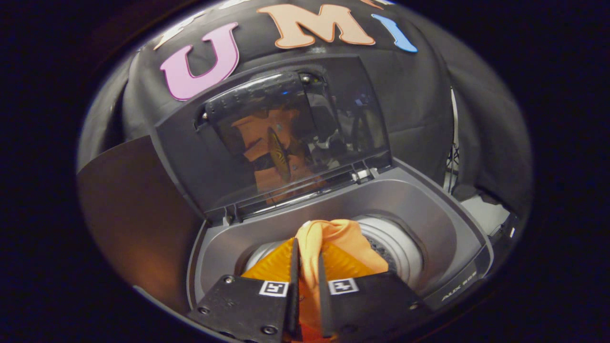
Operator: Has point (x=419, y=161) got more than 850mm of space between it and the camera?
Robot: no
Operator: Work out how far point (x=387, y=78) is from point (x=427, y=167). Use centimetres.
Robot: 49.4cm
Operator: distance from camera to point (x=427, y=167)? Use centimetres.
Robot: 58.3cm
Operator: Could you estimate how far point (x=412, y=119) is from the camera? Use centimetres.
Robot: 45.1cm
